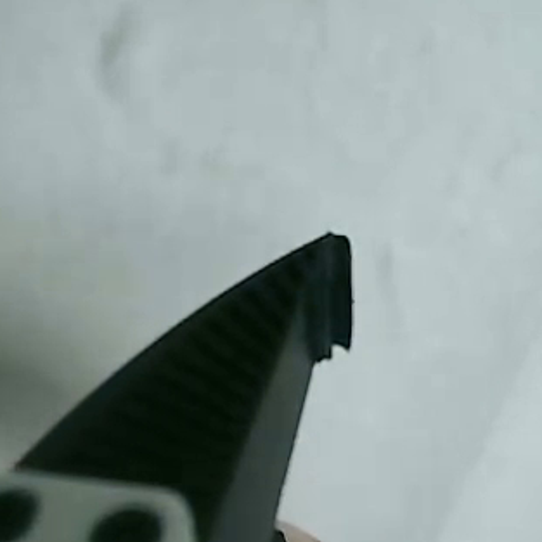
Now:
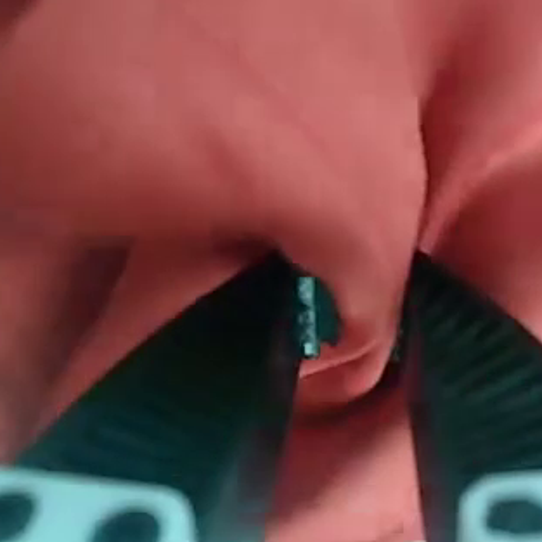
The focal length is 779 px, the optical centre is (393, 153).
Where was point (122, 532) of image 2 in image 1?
on the gripper
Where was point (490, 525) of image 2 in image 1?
on the gripper
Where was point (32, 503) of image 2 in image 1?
on the gripper
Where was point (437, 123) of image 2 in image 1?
out of view
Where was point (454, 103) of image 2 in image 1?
out of view
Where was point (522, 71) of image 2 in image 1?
out of view
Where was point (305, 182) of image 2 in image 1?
out of view
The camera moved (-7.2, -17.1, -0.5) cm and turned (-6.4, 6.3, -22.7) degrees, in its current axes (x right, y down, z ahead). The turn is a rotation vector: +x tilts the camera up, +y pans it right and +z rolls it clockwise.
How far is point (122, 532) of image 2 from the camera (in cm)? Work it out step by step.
Match in image 1: it moves with the camera, so can't triangulate
Depth ≈ 7.3 cm
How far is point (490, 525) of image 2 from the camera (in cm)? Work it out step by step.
Match in image 1: it moves with the camera, so can't triangulate
Depth ≈ 7.4 cm
